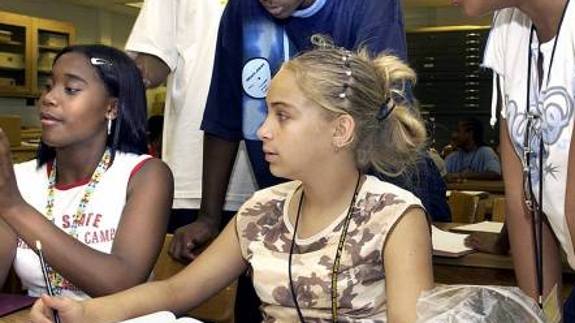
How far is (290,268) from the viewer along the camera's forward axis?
4.56 feet

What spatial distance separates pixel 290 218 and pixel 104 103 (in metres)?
0.63

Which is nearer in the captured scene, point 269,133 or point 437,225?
point 269,133

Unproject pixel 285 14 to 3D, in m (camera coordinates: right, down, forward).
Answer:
(0.00, -0.30, 1.58)

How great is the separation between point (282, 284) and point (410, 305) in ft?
0.87

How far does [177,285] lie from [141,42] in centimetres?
97

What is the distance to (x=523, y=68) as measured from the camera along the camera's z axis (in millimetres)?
1027

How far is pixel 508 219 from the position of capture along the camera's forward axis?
1110 millimetres

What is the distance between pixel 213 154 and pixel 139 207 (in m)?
0.23

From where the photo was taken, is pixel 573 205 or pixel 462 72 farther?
pixel 462 72

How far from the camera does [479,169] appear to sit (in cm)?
643

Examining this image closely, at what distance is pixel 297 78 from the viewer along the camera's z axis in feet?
4.77

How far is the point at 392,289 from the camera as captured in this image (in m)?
1.27

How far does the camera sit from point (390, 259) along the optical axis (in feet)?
4.32

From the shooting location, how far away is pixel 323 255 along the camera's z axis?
138 cm

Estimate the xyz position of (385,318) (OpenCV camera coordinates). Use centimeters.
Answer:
(17, 27, 136)

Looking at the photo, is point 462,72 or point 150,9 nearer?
point 150,9

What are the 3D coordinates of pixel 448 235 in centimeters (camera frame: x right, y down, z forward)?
(48, 22, 230)

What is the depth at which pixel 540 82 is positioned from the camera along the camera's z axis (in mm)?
985

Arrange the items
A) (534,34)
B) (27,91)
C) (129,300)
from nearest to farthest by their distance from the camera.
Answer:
(534,34) < (129,300) < (27,91)

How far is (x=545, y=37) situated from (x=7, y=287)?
1.50 m

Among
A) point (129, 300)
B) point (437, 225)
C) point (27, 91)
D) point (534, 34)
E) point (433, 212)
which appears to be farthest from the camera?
point (27, 91)

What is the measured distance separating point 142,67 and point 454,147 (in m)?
5.21
